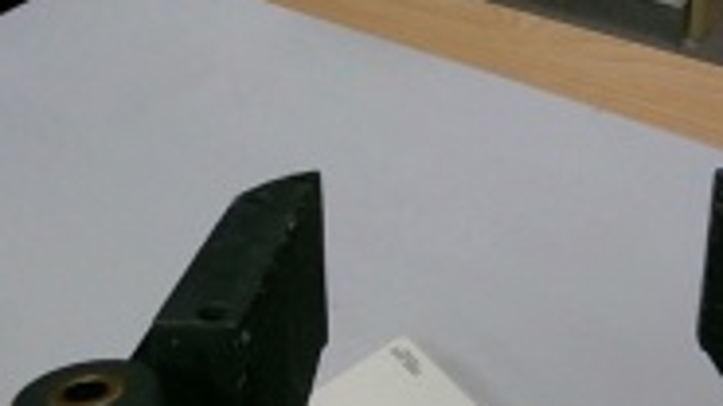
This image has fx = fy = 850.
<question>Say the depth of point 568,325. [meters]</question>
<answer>Approximately 0.325m.</answer>
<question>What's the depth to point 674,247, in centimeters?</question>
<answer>Approximately 34.6cm.</answer>
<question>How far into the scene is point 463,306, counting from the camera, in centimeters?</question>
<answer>Approximately 34.2cm.</answer>
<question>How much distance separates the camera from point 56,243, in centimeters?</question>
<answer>Approximately 40.9cm.</answer>
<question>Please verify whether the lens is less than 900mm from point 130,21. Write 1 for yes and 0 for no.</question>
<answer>1</answer>
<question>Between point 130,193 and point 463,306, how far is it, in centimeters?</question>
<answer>Approximately 18.4cm.</answer>
